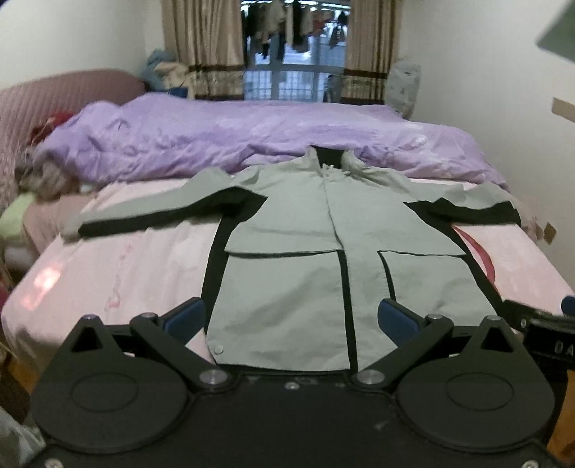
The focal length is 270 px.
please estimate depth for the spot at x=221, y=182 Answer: Approximately 730 millimetres.
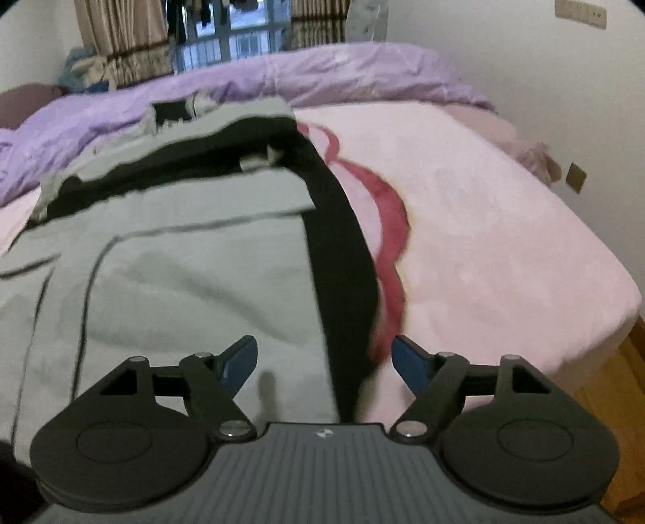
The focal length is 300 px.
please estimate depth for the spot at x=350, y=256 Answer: Approximately 231 millimetres.
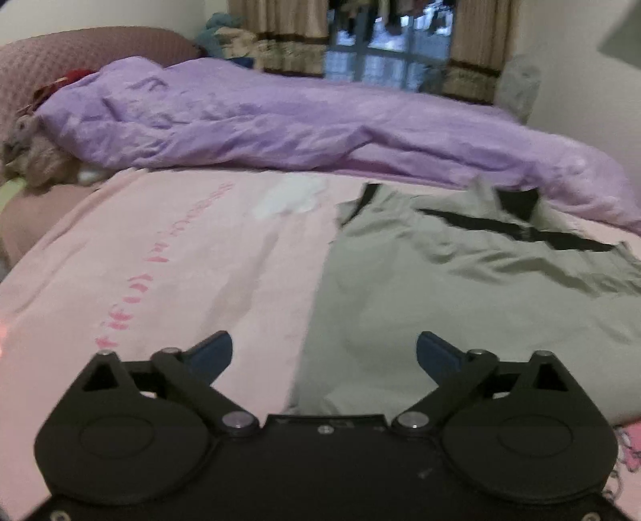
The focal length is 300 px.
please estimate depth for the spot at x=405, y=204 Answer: Approximately 397 millimetres.
